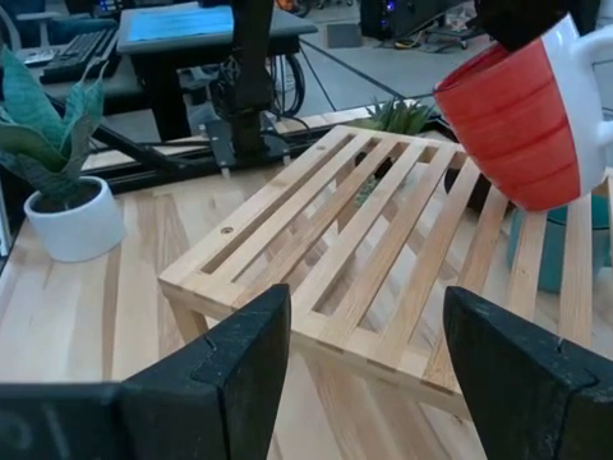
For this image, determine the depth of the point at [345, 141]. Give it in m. about 0.436 m
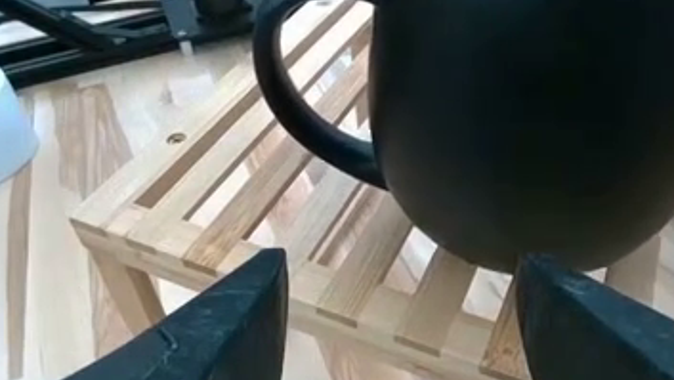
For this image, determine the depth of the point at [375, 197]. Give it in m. about 0.252 m
